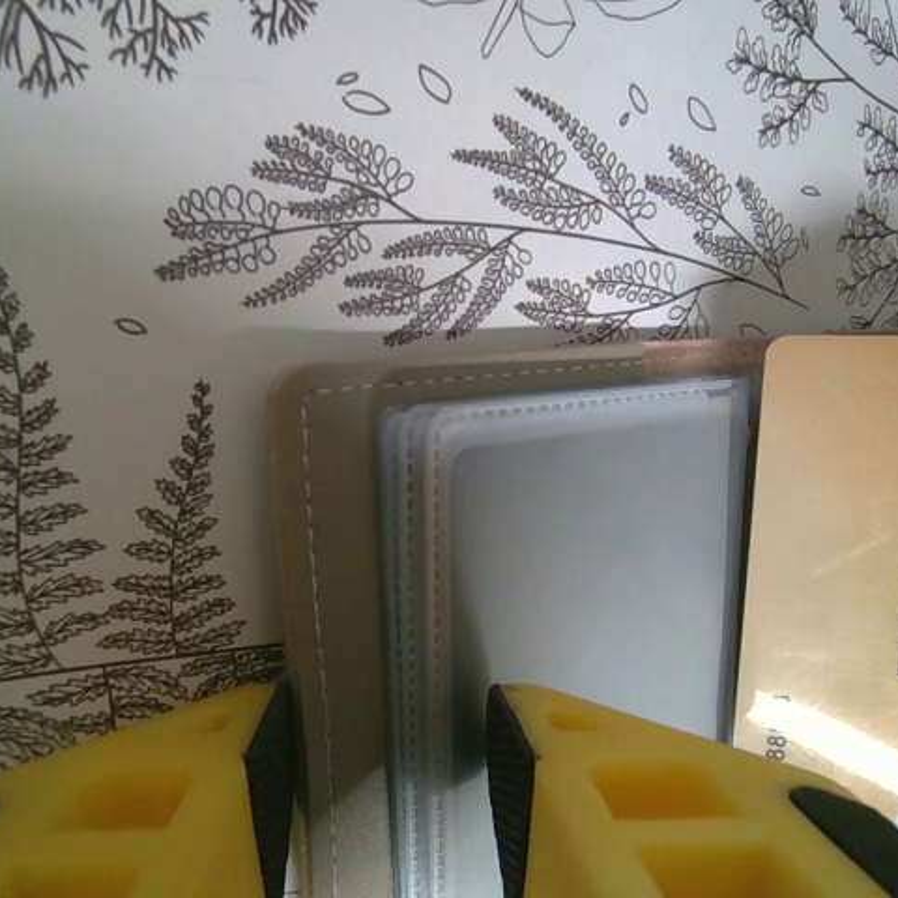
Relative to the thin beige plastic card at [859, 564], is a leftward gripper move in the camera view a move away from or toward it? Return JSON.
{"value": "away from"}
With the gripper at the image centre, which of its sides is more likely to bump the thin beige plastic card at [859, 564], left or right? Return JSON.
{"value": "right"}
